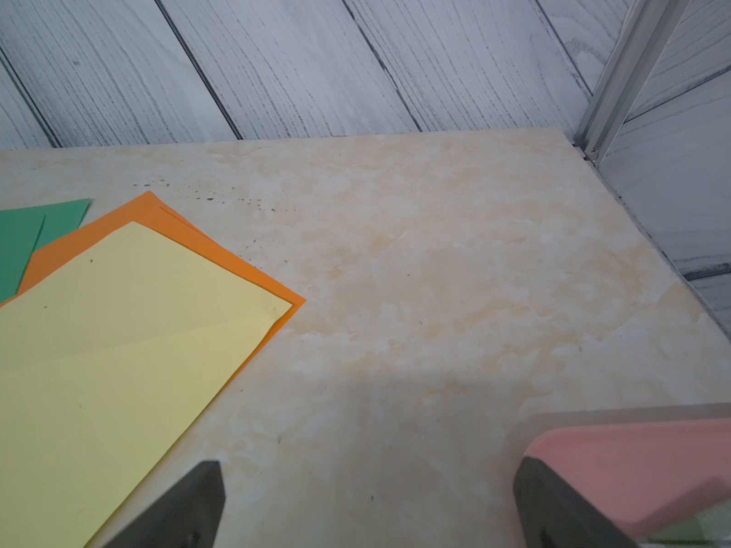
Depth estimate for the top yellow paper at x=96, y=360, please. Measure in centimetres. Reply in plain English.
The top yellow paper at x=96, y=360 lies at roughly 19.5 centimetres from the camera.
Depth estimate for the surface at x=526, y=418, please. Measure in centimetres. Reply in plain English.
The surface at x=526, y=418 lies at roughly 16.5 centimetres from the camera.
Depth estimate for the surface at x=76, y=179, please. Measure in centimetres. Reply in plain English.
The surface at x=76, y=179 lies at roughly 32.2 centimetres from the camera.
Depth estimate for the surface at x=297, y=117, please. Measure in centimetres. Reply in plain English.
The surface at x=297, y=117 lies at roughly 38.0 centimetres from the camera.
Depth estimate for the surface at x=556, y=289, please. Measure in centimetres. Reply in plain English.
The surface at x=556, y=289 lies at roughly 22.0 centimetres from the camera.
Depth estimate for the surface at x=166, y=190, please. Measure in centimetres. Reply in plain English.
The surface at x=166, y=190 lies at roughly 30.7 centimetres from the camera.
